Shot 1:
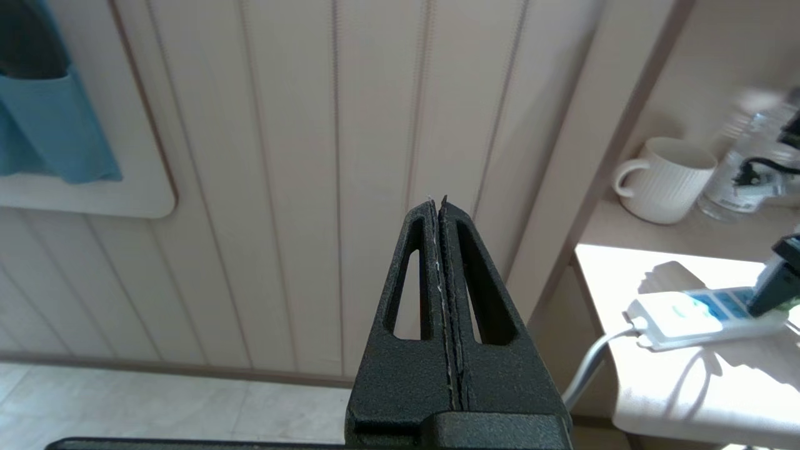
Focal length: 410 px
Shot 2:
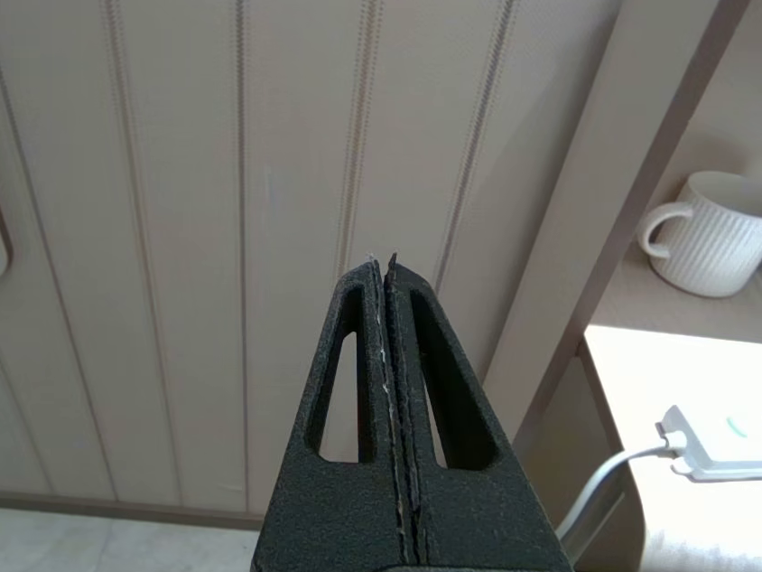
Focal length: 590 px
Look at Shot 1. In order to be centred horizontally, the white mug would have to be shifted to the left.
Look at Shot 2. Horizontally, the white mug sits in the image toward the right.
